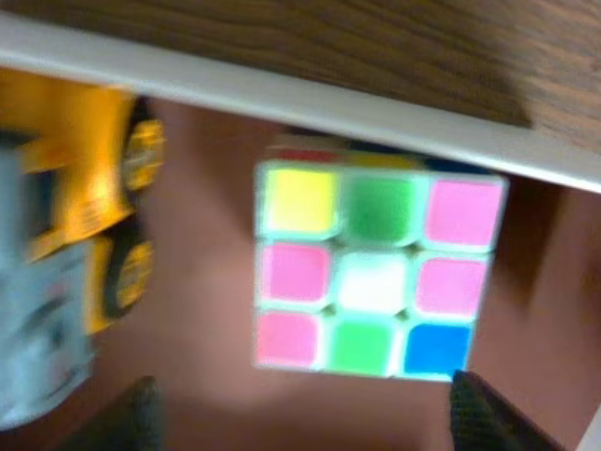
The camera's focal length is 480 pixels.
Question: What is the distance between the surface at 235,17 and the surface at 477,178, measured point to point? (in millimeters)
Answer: 94

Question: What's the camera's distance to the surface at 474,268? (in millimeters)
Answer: 115

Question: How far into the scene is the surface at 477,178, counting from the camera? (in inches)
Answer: 4.3

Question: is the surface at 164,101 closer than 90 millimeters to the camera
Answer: no

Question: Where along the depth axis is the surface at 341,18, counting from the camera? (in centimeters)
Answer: 15.2

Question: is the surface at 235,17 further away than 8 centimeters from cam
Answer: yes

